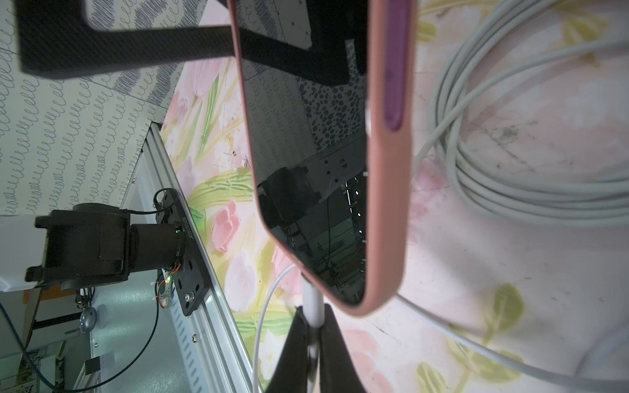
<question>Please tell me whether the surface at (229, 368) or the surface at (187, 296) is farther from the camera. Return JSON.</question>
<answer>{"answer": "surface at (187, 296)"}</answer>
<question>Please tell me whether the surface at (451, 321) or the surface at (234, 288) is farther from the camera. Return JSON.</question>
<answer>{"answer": "surface at (234, 288)"}</answer>
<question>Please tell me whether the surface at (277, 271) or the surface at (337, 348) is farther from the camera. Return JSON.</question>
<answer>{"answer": "surface at (277, 271)"}</answer>
